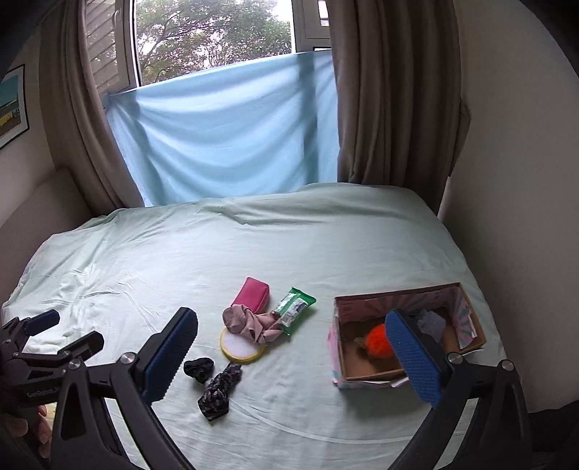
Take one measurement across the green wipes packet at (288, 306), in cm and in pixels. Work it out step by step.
Actual size ~ 5.2 cm
Edges: (280, 301), (299, 315)
Apparent size = sqrt((299 - 280)**2 + (315 - 301)**2) = 24 px
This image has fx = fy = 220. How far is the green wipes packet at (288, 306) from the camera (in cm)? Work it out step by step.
Distance = focal length * actual size / apparent size = 220 * 5.2 / 24 = 47.7 cm
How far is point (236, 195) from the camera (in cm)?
108.4
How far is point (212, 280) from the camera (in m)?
0.564
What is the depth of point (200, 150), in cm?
92.9
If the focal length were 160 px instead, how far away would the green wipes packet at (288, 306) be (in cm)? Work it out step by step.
Distance = focal length * actual size / apparent size = 160 * 5.2 / 24 = 34.7 cm
